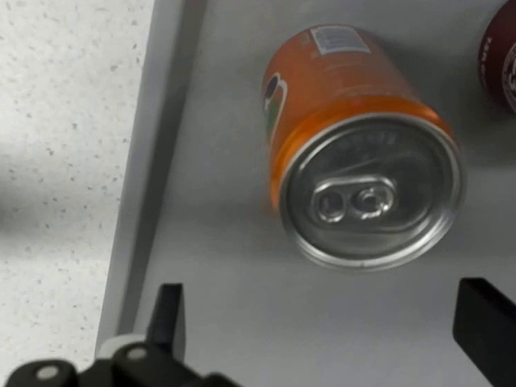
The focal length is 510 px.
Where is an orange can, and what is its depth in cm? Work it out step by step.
Pixel: (367, 170)
Edge pixels: (271, 154), (453, 139)
Apparent span = √((453 - 271)² + (154 - 139)²) = 183 px
True span ≈ 5.1 cm
Depth = focal length · true span / apparent span = 510 · 5.1 / 183 = 14.2 cm
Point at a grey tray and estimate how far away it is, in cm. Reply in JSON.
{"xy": [330, 338], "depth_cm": 32.7}
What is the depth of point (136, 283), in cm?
29.7
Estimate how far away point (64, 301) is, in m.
0.317
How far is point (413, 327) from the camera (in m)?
0.319
